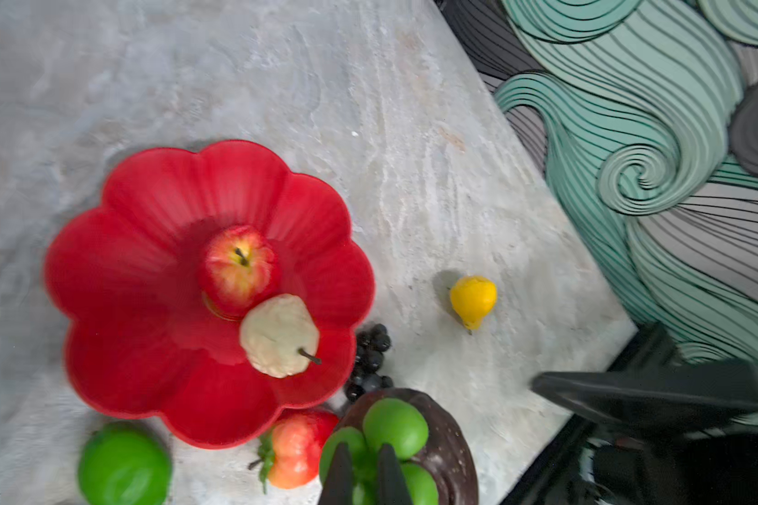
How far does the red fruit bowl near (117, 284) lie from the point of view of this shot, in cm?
About 25.9cm.
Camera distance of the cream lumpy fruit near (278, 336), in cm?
Estimated at 23.7cm.
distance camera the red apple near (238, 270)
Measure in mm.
The depth is 248mm.
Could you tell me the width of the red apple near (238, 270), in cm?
Around 6.4cm across.
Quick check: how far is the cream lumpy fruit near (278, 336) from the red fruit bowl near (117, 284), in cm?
About 14.8cm, straight-line.
